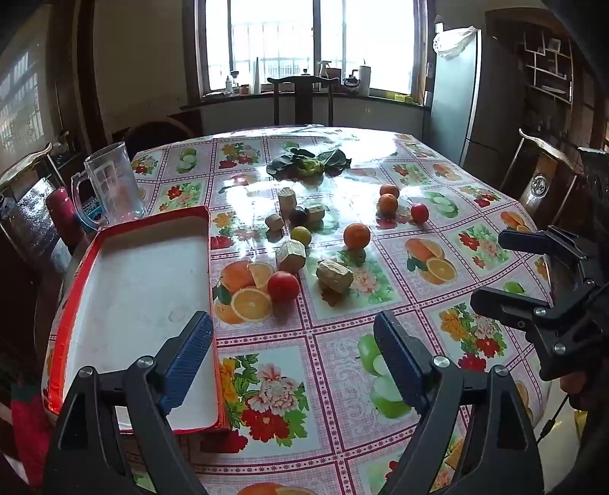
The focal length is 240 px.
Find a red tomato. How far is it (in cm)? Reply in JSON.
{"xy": [282, 286], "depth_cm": 23.1}
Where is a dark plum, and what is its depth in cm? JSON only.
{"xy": [298, 215], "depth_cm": 33.2}
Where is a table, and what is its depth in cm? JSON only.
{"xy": [324, 366], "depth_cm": 18.9}
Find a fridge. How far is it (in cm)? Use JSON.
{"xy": [453, 95], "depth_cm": 106.9}
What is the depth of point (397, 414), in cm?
14.8
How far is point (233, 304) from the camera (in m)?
0.24
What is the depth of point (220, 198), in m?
0.41
